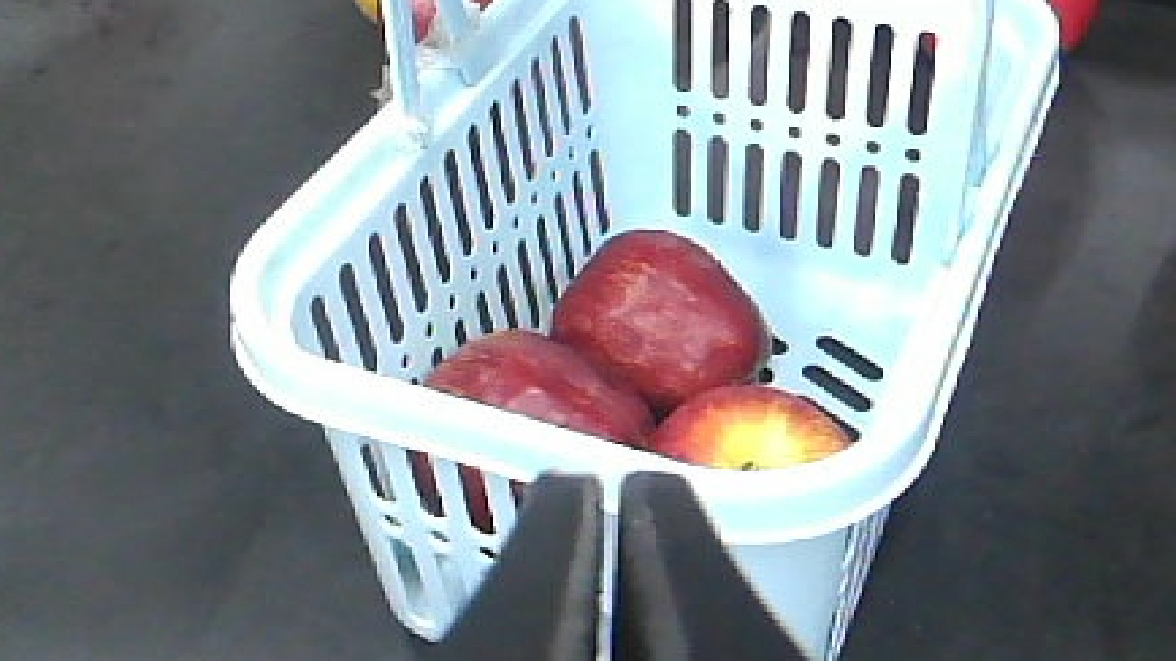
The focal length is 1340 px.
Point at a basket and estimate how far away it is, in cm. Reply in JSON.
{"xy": [814, 109], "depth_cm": 54.7}
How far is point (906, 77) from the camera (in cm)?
52.1
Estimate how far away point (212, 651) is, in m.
0.463
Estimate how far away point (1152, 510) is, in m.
0.489
